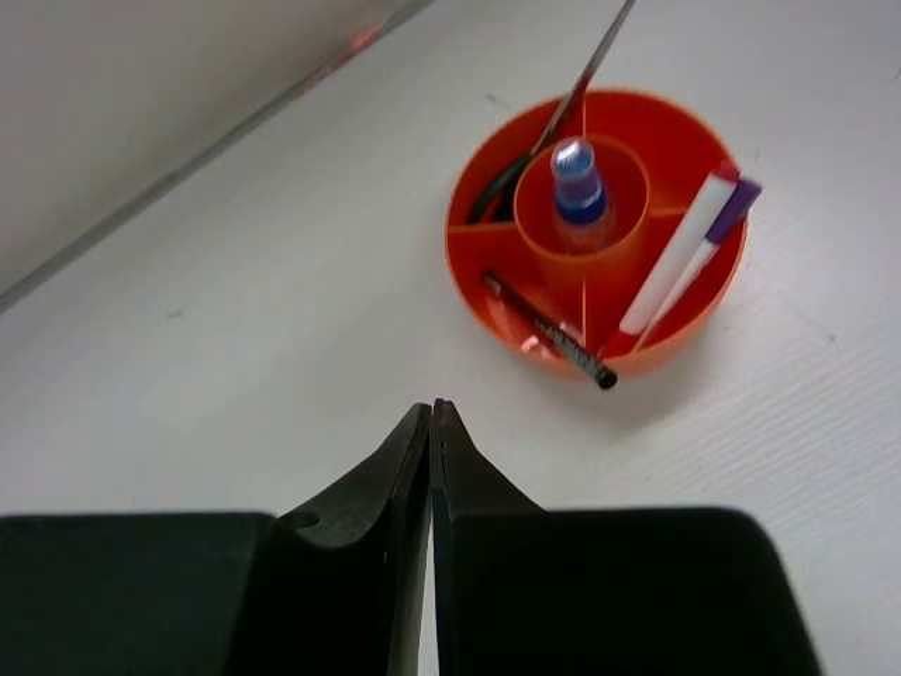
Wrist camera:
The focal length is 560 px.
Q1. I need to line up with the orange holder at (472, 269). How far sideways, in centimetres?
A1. 1.7 centimetres to the right, roughly.

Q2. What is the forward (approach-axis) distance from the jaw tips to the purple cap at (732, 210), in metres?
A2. Approximately 0.123 metres.

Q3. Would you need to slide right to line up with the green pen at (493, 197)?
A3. yep

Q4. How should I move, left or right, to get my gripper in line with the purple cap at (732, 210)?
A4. Right.

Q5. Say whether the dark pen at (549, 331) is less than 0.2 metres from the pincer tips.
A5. yep

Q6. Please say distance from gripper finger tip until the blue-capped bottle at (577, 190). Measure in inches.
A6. 4.9 inches.

